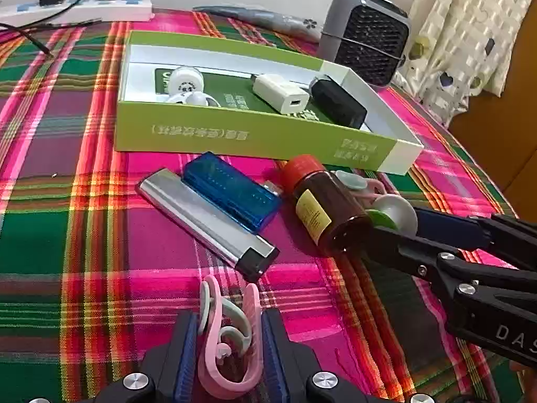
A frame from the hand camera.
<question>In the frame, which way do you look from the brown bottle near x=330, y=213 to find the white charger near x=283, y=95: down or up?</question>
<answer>up</answer>
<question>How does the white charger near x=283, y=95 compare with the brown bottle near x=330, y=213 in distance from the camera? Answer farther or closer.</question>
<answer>farther</answer>
